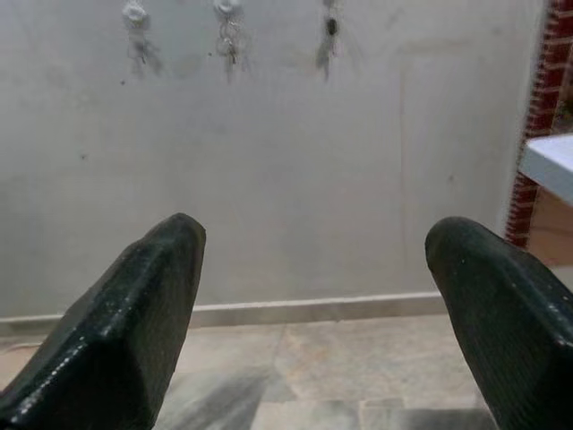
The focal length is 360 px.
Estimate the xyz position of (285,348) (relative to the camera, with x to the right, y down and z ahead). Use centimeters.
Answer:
(-0.1, 43.0, 112.3)

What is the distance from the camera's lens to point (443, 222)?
96 mm

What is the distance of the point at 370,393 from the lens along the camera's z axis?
3.127 ft

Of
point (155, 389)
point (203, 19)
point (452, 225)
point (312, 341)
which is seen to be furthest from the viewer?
point (312, 341)

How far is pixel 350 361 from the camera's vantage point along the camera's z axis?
1047 millimetres

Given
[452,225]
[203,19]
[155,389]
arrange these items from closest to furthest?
[155,389], [452,225], [203,19]

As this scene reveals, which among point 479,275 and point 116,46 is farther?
point 116,46

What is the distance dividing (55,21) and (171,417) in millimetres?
1047

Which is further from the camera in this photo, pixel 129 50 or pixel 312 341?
pixel 312 341

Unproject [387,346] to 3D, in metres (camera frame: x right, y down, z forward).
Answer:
(0.304, 0.407, 1.074)

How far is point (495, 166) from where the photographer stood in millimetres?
938

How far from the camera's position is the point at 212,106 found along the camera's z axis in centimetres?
92.1

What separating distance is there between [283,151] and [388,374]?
673 mm

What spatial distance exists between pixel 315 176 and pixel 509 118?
501 millimetres

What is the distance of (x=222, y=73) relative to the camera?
2.906 ft

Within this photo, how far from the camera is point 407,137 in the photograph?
92.1 centimetres

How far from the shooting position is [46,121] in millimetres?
970

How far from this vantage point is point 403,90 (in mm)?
878

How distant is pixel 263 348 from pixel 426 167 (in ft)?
2.375

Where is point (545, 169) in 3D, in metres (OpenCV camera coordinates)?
(0.343, -0.052, 0.473)

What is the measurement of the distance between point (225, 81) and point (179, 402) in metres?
0.881

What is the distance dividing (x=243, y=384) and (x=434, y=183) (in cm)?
77.7

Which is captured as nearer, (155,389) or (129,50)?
(155,389)
